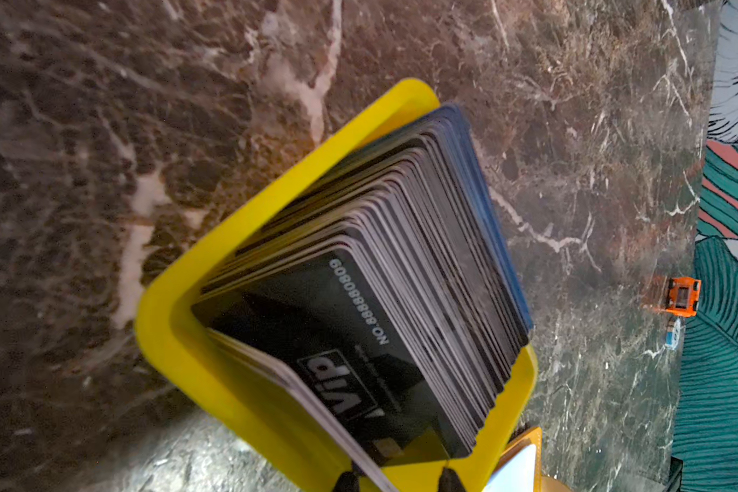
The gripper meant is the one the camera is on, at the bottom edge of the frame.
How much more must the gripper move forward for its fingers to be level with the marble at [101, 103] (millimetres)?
about 38 millimetres
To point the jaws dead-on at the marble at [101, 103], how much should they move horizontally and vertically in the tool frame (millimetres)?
left: 71 millimetres / up: 84 millimetres
